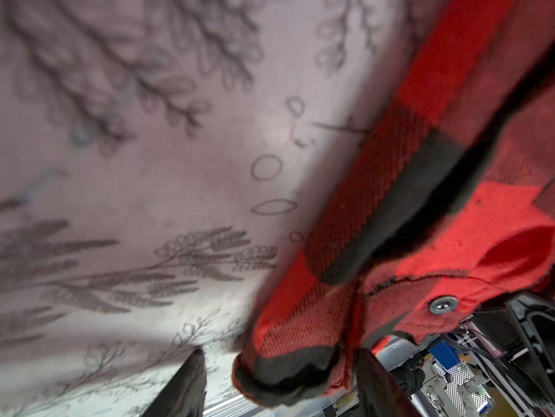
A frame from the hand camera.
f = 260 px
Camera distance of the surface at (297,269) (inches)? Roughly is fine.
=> 3 in
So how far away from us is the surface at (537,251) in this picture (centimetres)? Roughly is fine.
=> 10 cm
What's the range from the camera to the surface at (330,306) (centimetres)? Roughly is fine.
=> 8 cm
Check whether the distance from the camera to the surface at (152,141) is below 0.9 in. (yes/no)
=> no
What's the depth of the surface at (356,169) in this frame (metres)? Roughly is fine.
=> 0.06 m
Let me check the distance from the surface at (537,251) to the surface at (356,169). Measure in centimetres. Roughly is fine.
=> 10 cm
